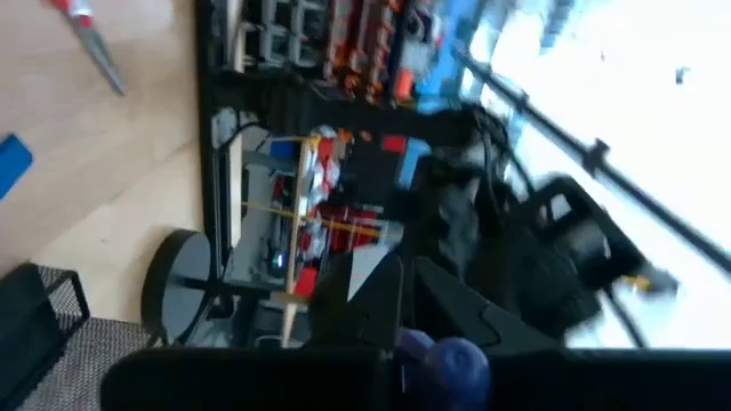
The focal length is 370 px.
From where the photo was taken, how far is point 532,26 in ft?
12.28

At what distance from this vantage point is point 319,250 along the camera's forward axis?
291.7cm

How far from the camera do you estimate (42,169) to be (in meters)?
0.28

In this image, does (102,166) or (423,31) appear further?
(423,31)

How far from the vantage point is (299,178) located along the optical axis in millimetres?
2310

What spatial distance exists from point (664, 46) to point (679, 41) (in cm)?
8.8

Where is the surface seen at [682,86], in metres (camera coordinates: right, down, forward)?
(2.149, -0.828, 2.493)

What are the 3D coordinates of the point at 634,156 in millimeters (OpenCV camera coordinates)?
(1923, -364, 2632)

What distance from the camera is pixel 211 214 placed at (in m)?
0.61

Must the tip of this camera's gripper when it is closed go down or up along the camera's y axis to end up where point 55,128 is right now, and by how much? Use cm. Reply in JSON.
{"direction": "up", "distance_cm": 8.0}

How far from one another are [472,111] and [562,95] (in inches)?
129.97

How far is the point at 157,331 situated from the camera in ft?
1.57

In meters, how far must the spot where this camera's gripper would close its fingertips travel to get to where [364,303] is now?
0.04

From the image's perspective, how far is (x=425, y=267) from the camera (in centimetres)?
9.5

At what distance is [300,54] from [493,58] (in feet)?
9.33

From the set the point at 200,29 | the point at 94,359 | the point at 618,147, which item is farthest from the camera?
the point at 618,147

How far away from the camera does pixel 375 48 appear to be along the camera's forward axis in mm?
2037

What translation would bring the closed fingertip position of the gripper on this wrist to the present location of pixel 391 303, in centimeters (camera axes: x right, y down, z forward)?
(-0.6, 0.1, -3.5)

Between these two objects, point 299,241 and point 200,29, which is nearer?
point 200,29

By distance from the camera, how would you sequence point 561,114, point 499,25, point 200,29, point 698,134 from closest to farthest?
point 200,29
point 698,134
point 561,114
point 499,25

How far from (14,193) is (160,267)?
0.22 m

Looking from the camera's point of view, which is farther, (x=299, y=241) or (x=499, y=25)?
(x=499, y=25)

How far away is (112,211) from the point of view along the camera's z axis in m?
0.37

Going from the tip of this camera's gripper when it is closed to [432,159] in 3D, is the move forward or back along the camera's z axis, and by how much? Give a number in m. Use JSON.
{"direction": "forward", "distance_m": 0.220}

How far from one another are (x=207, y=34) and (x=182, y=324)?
0.40 meters

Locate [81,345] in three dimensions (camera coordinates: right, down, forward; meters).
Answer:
(-0.223, 0.108, 0.285)

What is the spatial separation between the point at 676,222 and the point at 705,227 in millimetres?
126
